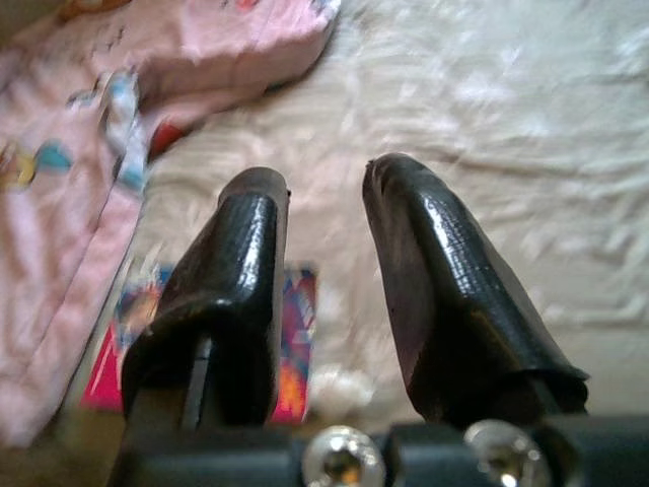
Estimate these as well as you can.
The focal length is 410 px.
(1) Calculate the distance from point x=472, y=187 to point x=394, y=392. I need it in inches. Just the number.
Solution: 10.6
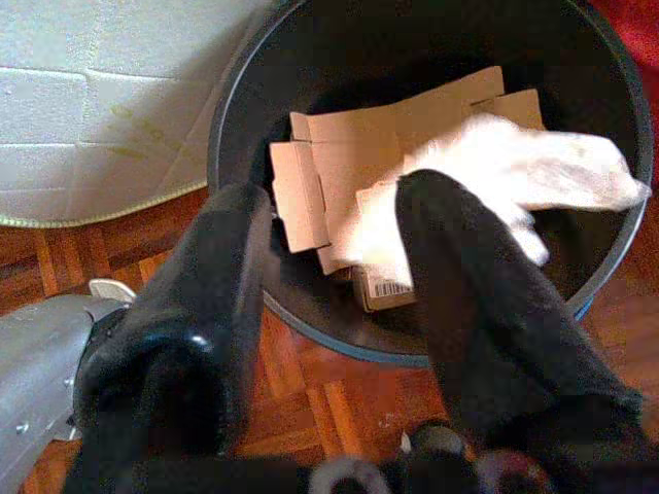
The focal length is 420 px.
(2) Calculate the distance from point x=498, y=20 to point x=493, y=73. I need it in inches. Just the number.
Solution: 1.7
